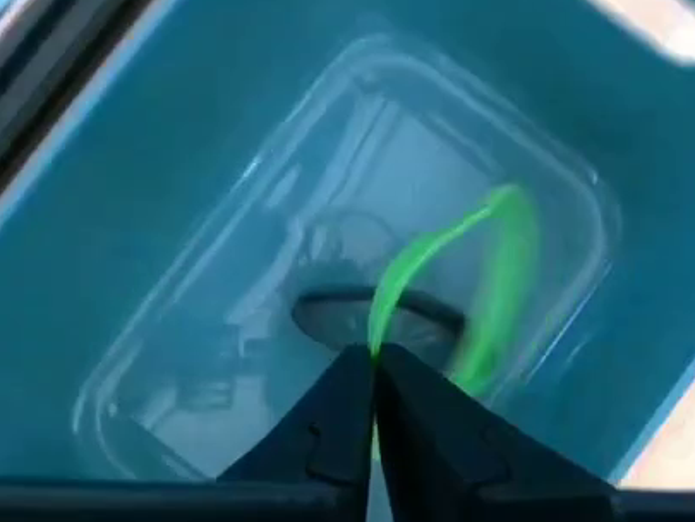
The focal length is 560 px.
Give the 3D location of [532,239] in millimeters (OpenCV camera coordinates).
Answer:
(60, -7, 186)

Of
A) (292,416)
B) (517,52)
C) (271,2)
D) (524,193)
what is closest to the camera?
(292,416)

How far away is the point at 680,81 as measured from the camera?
14.0 cm

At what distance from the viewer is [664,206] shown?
17.0cm

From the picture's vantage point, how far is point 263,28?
13.5cm

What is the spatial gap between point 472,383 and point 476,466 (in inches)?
4.84

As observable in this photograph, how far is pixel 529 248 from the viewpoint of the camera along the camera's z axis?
0.19 metres

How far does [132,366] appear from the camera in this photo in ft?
0.57

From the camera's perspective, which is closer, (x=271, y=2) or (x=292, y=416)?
(x=292, y=416)

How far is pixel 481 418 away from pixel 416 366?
0.067 ft

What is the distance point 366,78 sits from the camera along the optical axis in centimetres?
18.1

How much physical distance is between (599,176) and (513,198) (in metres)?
0.03

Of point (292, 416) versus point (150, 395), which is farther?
point (150, 395)

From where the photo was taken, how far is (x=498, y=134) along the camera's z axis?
186mm

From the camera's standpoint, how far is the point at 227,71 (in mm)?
134

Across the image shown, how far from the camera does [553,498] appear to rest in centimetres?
4.3

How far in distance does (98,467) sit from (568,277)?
6.36 inches

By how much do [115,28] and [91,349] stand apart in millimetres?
104

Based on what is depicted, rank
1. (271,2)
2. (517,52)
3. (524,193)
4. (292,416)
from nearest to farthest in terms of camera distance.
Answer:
(292,416)
(271,2)
(517,52)
(524,193)

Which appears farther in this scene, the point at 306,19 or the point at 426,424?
the point at 306,19

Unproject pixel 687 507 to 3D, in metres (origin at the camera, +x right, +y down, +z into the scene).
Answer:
(0.021, 0.015, 0.036)

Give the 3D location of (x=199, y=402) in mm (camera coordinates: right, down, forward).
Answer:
(-47, 45, 174)

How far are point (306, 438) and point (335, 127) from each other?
0.435 feet
